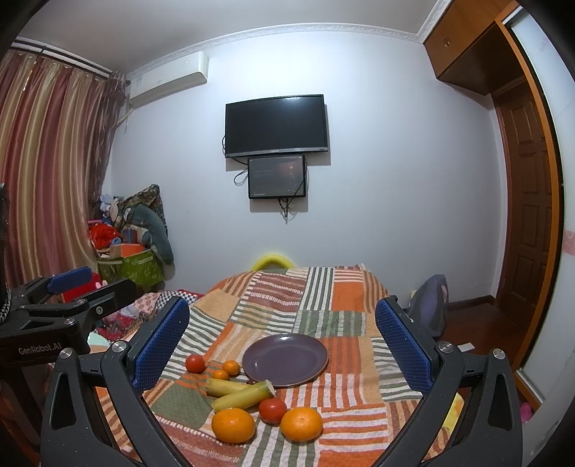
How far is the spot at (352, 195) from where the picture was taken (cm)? 147.1 centimeters
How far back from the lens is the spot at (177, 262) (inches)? 68.8 inches
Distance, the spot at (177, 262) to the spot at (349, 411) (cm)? 178.0 centimeters
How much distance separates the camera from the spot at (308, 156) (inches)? 57.9 inches
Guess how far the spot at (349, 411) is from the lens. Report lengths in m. 0.279 meters
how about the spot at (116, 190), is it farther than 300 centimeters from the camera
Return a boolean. false
